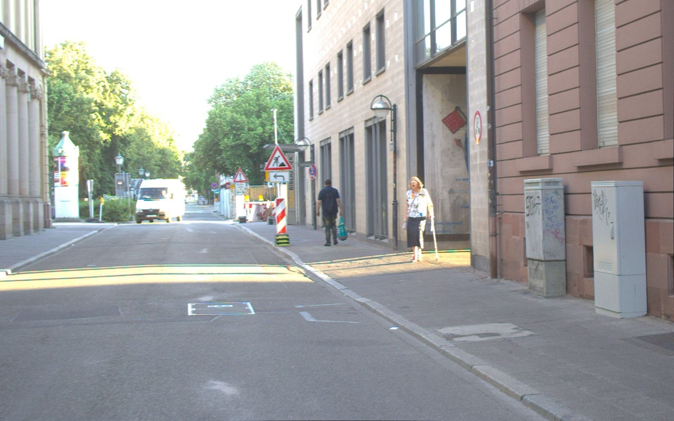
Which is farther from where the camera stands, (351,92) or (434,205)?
(351,92)

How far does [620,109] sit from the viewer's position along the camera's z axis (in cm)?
1468

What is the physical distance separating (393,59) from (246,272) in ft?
29.6

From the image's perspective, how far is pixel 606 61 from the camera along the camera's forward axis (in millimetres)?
15172

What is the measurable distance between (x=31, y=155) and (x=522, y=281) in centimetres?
3282

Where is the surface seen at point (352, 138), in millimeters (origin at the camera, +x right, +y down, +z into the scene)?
(586, -2239, 40074)

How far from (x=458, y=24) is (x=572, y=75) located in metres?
7.95

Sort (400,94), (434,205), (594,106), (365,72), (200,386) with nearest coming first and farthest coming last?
1. (200,386)
2. (594,106)
3. (434,205)
4. (400,94)
5. (365,72)

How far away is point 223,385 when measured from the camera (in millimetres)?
9710

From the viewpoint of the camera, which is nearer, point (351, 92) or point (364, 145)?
point (364, 145)

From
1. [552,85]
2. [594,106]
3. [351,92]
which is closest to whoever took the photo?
[594,106]

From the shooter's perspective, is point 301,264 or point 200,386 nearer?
point 200,386

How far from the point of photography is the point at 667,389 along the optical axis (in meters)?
8.79

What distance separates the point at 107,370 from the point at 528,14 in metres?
9.72

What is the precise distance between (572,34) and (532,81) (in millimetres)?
2093

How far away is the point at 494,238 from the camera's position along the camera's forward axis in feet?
66.4

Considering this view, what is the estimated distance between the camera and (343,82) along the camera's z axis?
41025mm

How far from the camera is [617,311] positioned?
13.2 m

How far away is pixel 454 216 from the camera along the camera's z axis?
27.7m

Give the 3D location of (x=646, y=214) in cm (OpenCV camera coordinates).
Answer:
(335, 9, 1292)

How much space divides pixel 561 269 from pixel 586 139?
1728 mm

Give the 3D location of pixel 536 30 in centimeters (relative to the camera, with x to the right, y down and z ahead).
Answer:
(299, -259, 1785)

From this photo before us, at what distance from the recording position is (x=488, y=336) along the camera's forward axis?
12.5 m
